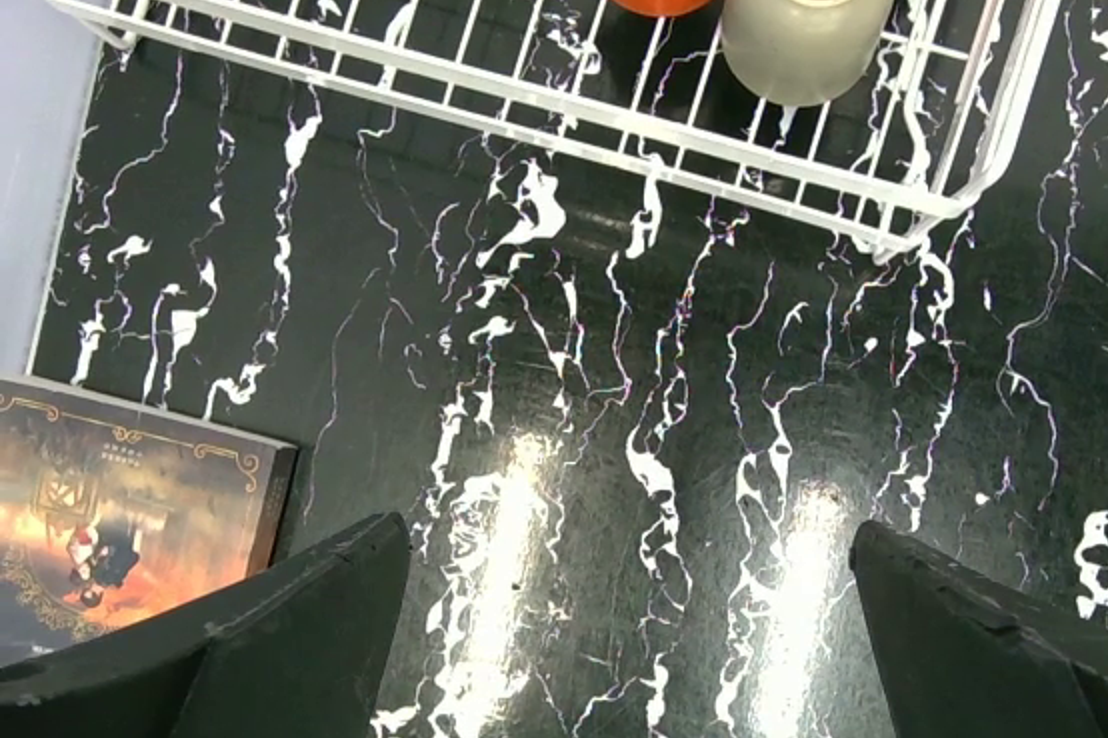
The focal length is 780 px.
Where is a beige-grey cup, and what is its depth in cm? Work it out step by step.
Pixel: (807, 7)
Edge pixels: (723, 27), (883, 27)
Size in the image = 883 - 723 = 160 px
Real size ~ 6.1 cm
Depth = focal length * real size / size in the image = 780 * 6.1 / 160 = 29.7 cm
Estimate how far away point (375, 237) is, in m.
0.384
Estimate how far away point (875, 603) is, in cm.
13.9
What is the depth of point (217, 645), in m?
0.082
